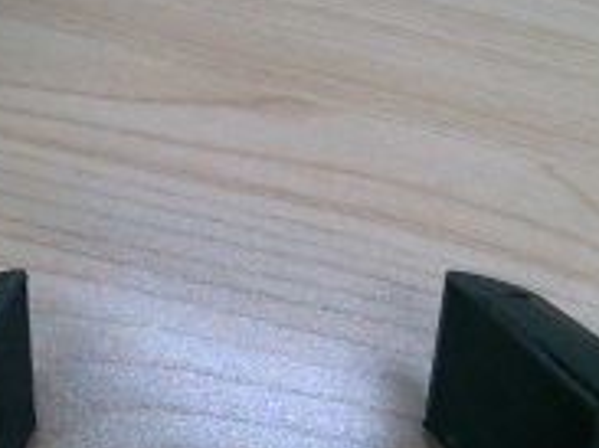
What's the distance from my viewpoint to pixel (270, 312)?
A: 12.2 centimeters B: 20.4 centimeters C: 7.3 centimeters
A: 12.2 centimeters

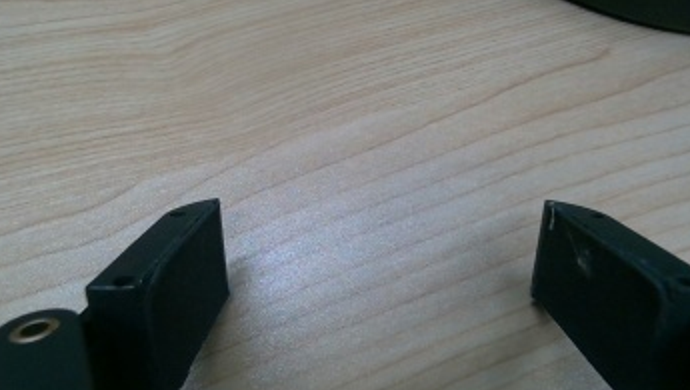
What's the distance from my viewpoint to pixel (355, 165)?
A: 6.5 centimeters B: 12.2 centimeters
B: 12.2 centimeters

